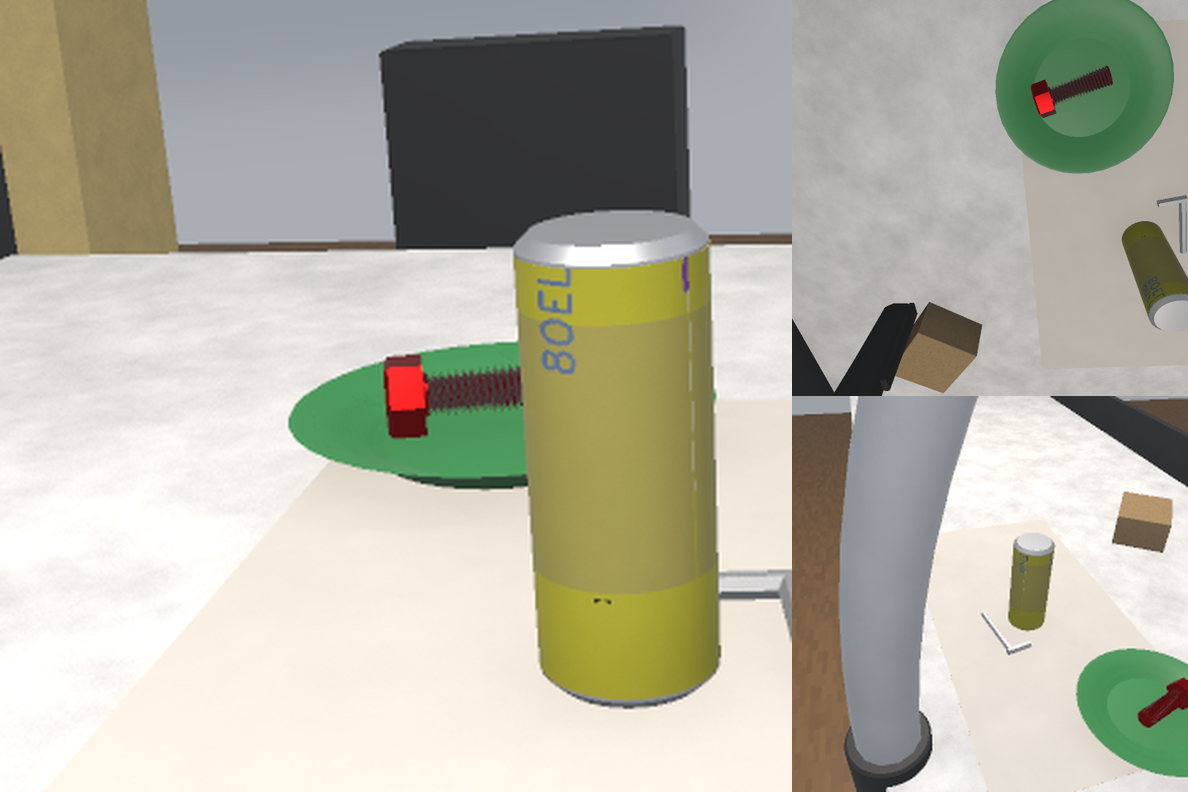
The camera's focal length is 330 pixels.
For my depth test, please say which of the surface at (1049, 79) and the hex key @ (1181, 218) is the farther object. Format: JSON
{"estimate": "hex key @ (1181, 218)"}

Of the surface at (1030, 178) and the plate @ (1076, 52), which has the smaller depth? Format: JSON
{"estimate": "plate @ (1076, 52)"}

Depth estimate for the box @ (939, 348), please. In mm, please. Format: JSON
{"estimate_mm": 497}

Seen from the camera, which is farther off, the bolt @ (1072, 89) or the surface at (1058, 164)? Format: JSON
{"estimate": "surface at (1058, 164)"}

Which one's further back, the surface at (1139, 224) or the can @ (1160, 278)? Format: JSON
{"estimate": "surface at (1139, 224)"}

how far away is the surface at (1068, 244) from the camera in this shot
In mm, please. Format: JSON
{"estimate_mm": 448}

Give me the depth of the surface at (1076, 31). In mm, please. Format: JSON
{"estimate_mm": 313}

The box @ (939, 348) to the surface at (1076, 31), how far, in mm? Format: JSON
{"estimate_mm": 447}

